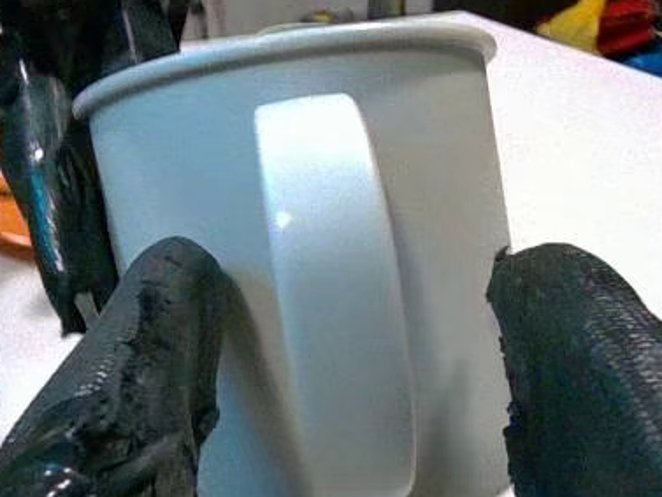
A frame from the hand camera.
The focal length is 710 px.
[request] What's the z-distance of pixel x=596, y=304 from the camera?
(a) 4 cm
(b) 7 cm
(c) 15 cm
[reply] (b)
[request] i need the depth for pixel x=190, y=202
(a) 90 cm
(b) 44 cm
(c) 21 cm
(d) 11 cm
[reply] (d)
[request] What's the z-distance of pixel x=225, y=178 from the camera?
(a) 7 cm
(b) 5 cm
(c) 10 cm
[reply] (c)
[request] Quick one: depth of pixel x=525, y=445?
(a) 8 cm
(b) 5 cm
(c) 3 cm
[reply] (a)
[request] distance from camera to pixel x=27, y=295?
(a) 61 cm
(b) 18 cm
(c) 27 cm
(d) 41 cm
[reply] (d)
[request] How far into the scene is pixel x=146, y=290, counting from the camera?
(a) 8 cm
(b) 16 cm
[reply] (a)
